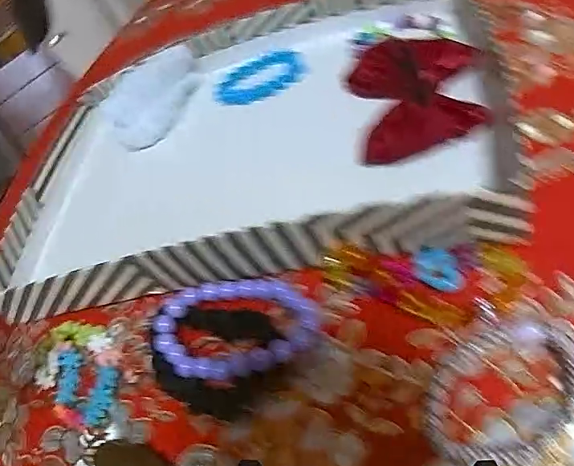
Query: The point at (152, 273) or the point at (358, 305), which one's closer?
Result: Closer: the point at (358, 305)
Query: So how far away from us is the point at (23, 394) in this picture?
Result: Estimated at 27 cm.
Query: Distance between the point at (217, 334) and the point at (23, 394) please
Result: Around 15 cm, point to point.
Query: Which object, the point at (217, 334) or the point at (377, 79), has more distance to the camera?
Result: My answer is the point at (377, 79).
Query: What distance separates the point at (6, 183) from the camera?
Result: Depth: 213 cm.
Query: Find the distance between the point at (450, 48) and the camera.
Result: About 27 cm.
Query: Say how far the point at (450, 48) is from the point at (152, 273).
Result: Best guess: 21 cm.
